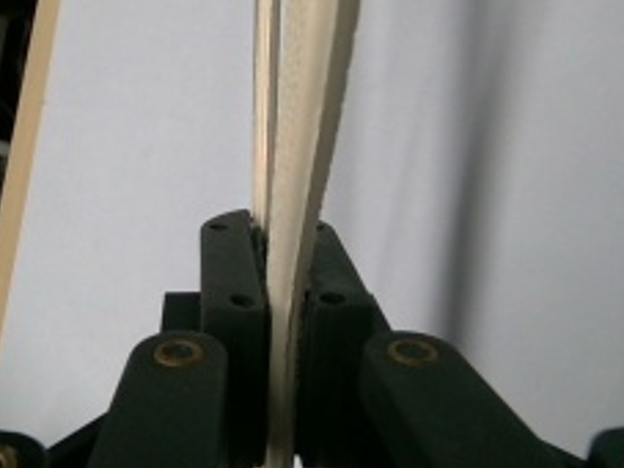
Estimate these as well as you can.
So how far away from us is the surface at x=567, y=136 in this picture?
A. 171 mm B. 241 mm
A
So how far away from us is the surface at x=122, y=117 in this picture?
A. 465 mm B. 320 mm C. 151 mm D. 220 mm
B
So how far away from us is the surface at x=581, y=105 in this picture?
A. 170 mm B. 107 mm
A
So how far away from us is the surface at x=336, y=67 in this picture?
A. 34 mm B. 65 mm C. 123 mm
B
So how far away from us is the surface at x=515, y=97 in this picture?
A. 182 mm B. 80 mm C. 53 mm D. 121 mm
A
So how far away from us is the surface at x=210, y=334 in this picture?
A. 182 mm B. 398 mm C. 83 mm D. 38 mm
C
